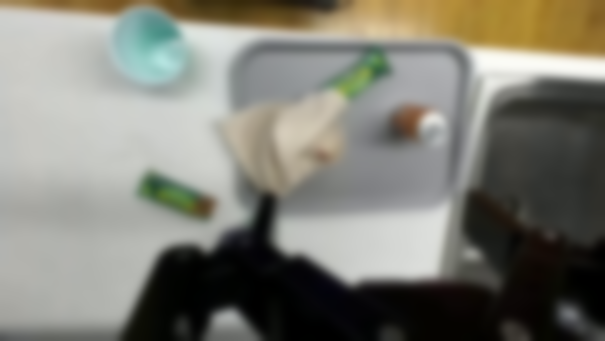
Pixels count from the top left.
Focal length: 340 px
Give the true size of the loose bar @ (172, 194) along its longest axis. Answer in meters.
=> 0.130 m
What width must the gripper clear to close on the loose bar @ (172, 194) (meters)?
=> 0.042 m
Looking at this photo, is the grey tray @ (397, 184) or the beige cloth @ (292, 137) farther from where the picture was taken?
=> the grey tray
